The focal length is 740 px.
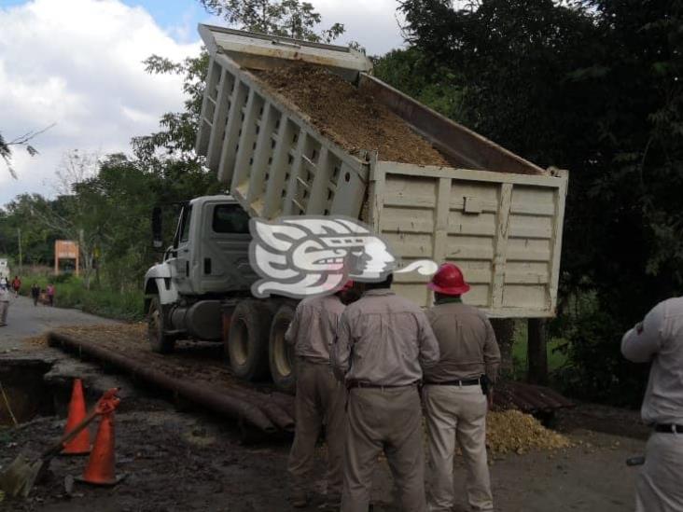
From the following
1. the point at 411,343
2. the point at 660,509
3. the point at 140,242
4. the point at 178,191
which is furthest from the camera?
the point at 140,242

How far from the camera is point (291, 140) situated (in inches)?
311

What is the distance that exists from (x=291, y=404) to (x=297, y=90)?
139 inches

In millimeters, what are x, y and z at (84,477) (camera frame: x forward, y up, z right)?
(5738, -1715, -1985)

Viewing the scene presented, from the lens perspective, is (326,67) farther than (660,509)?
Yes

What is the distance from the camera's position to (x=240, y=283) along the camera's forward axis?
34.9 ft

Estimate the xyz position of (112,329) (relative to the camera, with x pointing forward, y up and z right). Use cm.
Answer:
(1664, -165, -513)

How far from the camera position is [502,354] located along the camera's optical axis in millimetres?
9945

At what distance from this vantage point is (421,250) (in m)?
6.75

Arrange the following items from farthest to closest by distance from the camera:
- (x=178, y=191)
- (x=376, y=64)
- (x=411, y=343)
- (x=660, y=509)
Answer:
(x=178, y=191)
(x=376, y=64)
(x=411, y=343)
(x=660, y=509)

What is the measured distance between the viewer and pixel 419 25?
34.2 ft

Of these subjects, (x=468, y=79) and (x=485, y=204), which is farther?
(x=468, y=79)

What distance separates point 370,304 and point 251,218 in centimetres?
424

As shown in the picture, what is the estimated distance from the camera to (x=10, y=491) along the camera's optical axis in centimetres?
536

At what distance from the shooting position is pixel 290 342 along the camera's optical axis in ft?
18.8

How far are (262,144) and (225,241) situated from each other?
101 inches

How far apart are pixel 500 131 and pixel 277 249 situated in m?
4.38

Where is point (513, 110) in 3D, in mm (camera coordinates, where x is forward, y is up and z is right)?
(10398, 2037, 2409)

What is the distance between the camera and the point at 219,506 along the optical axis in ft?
17.5

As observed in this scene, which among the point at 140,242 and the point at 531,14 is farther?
the point at 140,242

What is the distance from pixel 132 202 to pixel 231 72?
16.1m

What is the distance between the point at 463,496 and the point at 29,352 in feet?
35.4

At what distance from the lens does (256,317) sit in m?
8.88
